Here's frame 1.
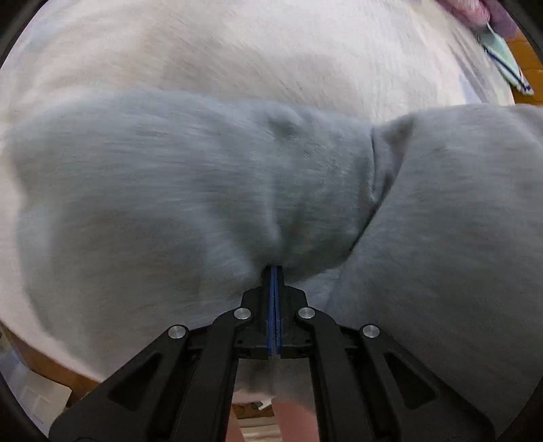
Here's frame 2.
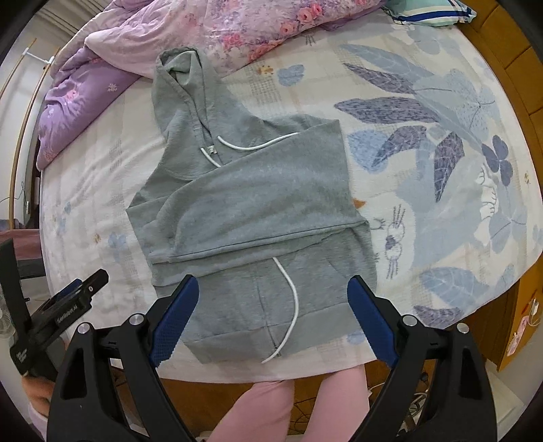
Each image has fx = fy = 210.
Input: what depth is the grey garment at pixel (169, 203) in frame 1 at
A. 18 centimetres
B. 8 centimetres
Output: B
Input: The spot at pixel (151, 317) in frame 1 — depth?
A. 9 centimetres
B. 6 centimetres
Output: A
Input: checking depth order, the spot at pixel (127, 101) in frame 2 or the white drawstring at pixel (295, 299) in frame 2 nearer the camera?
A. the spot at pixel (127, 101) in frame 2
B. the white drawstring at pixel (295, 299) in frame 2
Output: B
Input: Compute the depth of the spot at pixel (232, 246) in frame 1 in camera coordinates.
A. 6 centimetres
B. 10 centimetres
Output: B
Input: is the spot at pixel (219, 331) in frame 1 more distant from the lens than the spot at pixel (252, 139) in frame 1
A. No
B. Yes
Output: A
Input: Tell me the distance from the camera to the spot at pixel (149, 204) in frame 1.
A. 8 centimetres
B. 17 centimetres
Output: A
